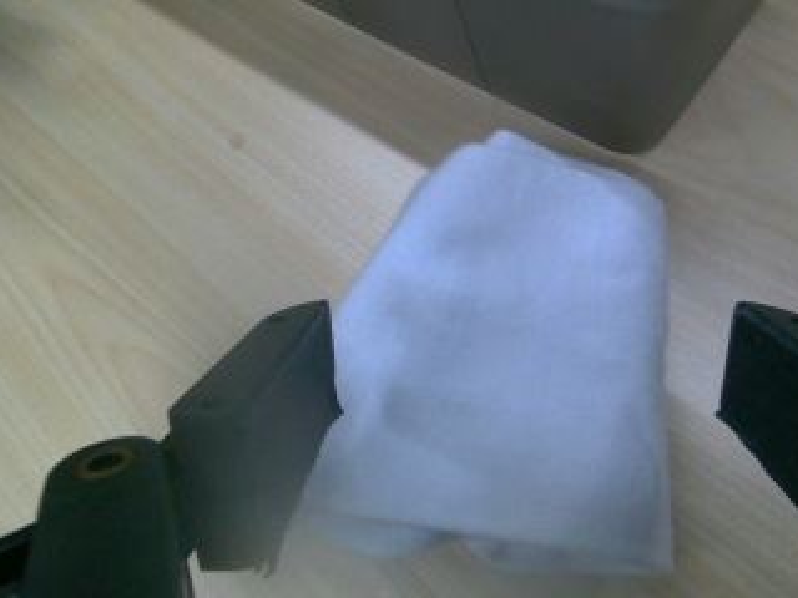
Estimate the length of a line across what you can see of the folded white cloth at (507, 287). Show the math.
Actual size ≈ 11.4 cm
Opposite edges: (482, 555), (522, 138)
Apparent size = √((522 − 482)² + (555 − 138)²) = 419 px
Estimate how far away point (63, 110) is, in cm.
21.7
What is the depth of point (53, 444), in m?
0.176
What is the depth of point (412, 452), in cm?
13.0
